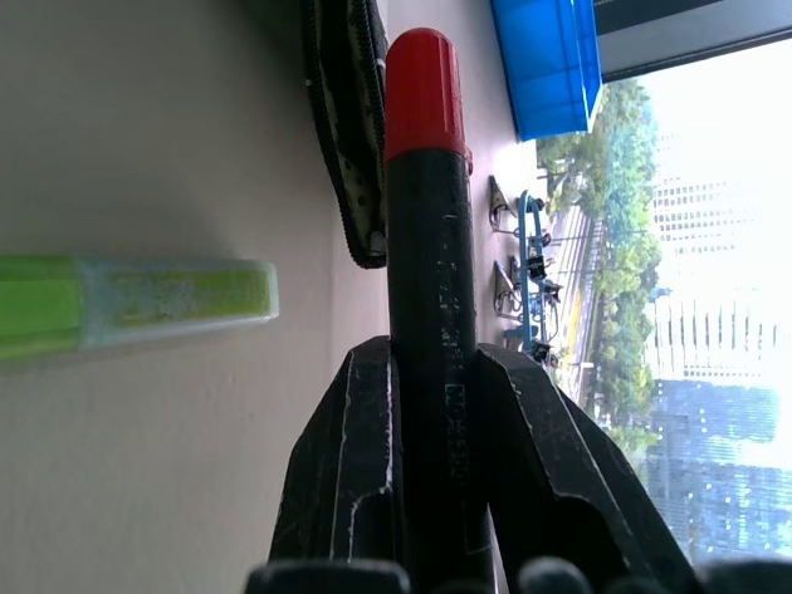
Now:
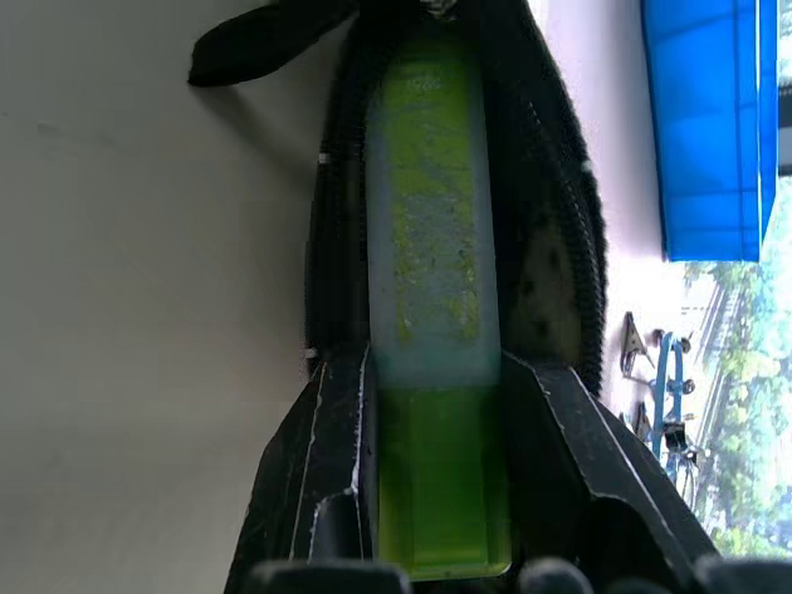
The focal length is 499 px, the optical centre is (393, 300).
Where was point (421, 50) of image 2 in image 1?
out of view
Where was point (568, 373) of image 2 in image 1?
on the gripper
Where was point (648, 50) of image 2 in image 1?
out of view
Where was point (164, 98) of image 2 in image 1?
out of view
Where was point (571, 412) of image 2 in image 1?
on the gripper
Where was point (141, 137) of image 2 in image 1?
out of view
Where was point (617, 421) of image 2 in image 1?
on the gripper
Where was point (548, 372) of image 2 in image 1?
on the gripper
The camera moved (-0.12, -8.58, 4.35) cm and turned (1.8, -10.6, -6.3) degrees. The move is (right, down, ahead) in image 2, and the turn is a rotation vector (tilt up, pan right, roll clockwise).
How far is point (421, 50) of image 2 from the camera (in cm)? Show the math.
Match in image 1: out of view, so can't triangulate
Estimated depth ≈ 9.0 cm
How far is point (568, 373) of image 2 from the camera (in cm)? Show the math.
Match in image 1: it moves with the camera, so can't triangulate
Estimated depth ≈ 7.7 cm
